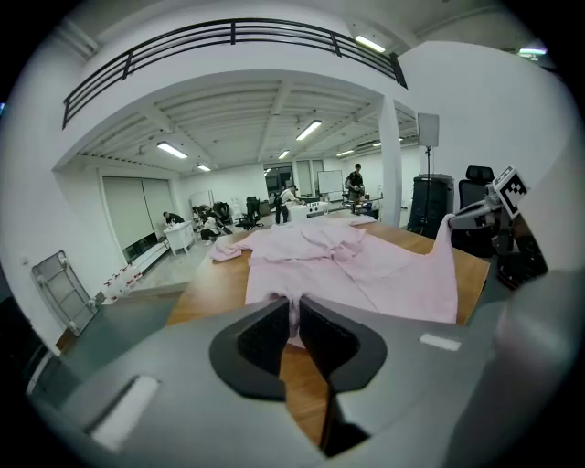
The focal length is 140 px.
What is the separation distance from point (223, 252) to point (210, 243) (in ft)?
13.406

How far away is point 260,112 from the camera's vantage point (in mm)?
2231

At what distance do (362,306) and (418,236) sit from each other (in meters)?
0.521

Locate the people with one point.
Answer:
[354, 179]

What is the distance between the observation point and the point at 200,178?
4691mm

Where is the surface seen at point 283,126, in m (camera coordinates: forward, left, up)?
(3.088, 0.179, 2.736)

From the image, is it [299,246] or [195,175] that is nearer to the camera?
[299,246]

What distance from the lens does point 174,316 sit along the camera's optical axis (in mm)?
274

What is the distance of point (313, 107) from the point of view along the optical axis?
7.373ft

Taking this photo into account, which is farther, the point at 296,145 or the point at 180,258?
the point at 296,145

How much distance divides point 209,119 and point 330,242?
312.0 cm

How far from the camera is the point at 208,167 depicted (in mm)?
4566

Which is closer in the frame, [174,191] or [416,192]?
[416,192]

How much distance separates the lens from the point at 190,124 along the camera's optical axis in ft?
6.270

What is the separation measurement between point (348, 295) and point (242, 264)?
394mm

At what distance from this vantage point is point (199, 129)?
2216 mm

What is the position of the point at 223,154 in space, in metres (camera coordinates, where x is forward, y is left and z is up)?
(4.352, 2.436, 2.784)

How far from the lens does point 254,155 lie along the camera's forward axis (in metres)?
4.801
